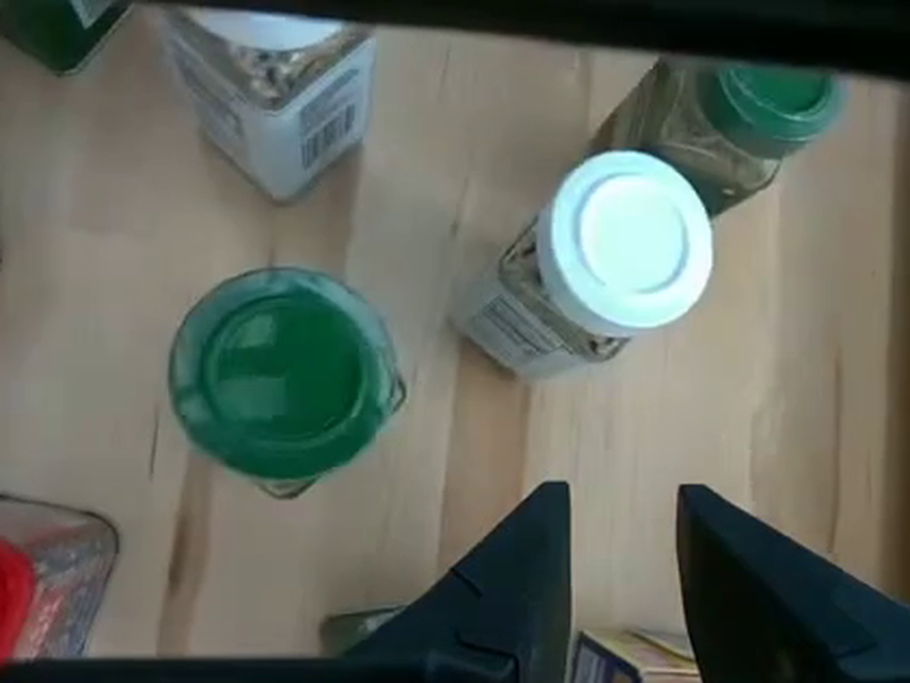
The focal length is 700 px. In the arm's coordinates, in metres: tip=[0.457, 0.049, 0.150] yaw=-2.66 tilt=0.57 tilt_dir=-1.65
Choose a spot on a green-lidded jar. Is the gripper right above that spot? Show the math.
Green-lidded jar: at (286, 387)
Going straight down, the gripper lands at: (447, 489)
Offset right in the image ~ -0.053 m
Offset up in the image ~ 0.023 m
Image right, in the arm's axes = (cos(yaw), sin(yaw)) = (cos(-2.66), sin(-2.66)) = (-0.886, -0.463)
Image up, in the arm's axes = (-sin(yaw), cos(yaw)) = (0.463, -0.886)
Move = offset right * image right + offset up * image up = -0.053 * (-0.886, -0.463) + 0.023 * (0.463, -0.886) = (0.058, 0.004) m
Goal = tip + move = (0.457, 0.049) + (0.058, 0.004) = (0.515, 0.053) m
Length of the move = sqrt(0.058**2 + 0.004**2) = 0.058 m
Lined up (within 0.02 m)? 0.058 >= 0.02, so no
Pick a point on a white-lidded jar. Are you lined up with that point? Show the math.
White-lidded jar: at (604, 269)
Going straight down, the gripper lands at: (447, 489)
Offset right in the image ~ 0.017 m
Offset up in the image ~ 0.056 m
Image right, in the arm's axes = (cos(yaw), sin(yaw)) = (cos(-2.66), sin(-2.66)) = (-0.886, -0.463)
Image up, in the arm's axes = (-sin(yaw), cos(yaw)) = (0.463, -0.886)
Move = offset right * image right + offset up * image up = 0.017 * (-0.886, -0.463) + 0.056 * (0.463, -0.886) = (0.011, -0.057) m
Goal = tip + move = (0.457, 0.049) + (0.011, -0.057) = (0.468, -0.008) m
Length of the move = sqrt(0.011**2 + (-0.057)**2) = 0.058 m
Lined up (within 0.02 m)? 0.058 >= 0.02, so no
